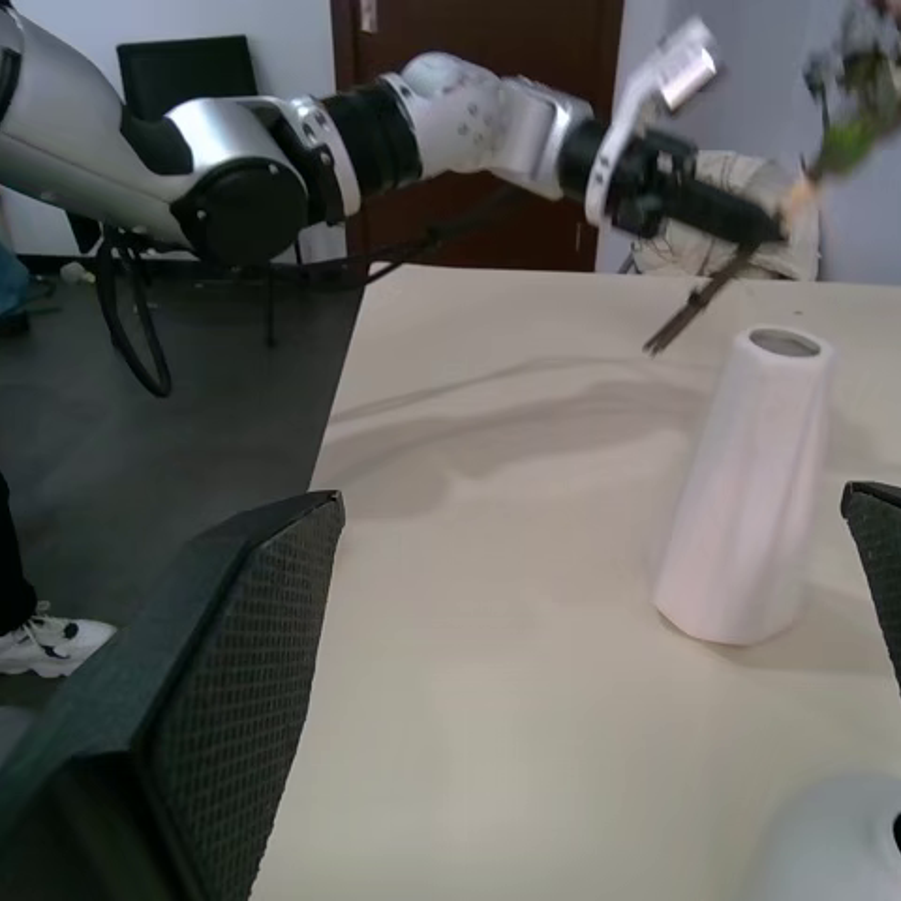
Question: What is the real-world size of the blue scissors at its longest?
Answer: No blue scissors visible.

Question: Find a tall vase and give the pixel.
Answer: (749,479)

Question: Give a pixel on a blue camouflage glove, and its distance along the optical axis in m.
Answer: Not in view.

